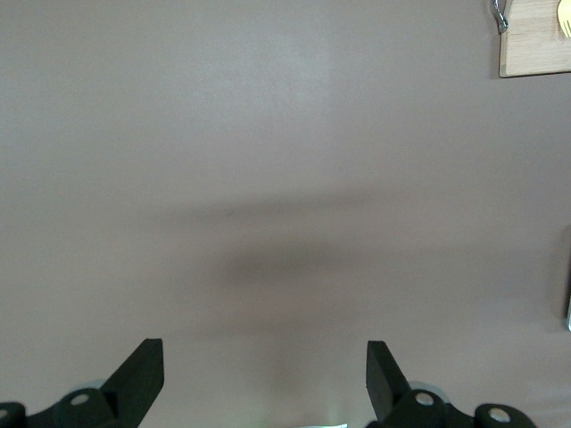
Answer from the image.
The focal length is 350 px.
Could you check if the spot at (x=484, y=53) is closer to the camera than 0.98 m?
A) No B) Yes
B
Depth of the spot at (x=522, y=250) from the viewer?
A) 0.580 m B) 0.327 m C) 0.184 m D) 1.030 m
A
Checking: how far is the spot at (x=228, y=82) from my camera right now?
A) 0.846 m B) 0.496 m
B
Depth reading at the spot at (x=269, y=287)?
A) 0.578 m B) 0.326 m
A
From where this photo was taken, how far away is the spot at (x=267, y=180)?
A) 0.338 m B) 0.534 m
B
